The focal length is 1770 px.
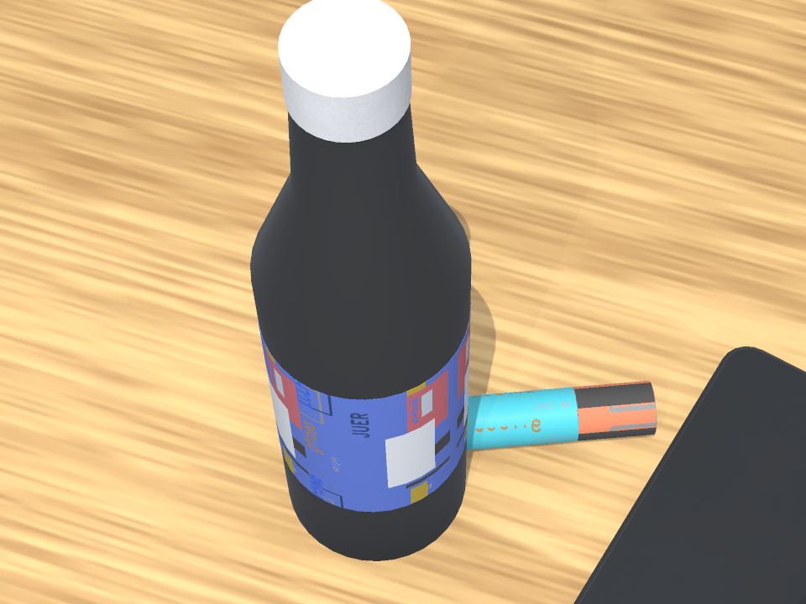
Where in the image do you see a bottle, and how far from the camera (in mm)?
(363, 294), 450 mm

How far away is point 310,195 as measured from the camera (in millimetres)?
431

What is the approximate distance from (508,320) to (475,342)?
1.5cm

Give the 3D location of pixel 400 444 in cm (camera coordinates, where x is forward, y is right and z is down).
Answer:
(51.1, -0.1, 4.1)

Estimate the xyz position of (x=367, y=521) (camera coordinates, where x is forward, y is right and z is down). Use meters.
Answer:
(0.555, -0.011, 0.069)

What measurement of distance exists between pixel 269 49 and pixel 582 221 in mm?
143

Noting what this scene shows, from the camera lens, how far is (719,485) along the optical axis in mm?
585

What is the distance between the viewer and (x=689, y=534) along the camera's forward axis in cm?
57.6

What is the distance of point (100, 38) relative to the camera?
69.7 centimetres

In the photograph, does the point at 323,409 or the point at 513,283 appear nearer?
the point at 323,409

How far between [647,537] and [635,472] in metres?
0.028

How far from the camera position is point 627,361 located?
0.619 meters

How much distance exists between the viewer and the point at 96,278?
641 millimetres

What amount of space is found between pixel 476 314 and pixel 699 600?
0.131m

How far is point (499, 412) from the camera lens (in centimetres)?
58.9

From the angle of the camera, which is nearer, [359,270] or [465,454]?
[359,270]

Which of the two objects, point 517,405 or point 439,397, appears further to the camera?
point 517,405

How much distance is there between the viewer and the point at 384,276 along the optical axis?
448mm
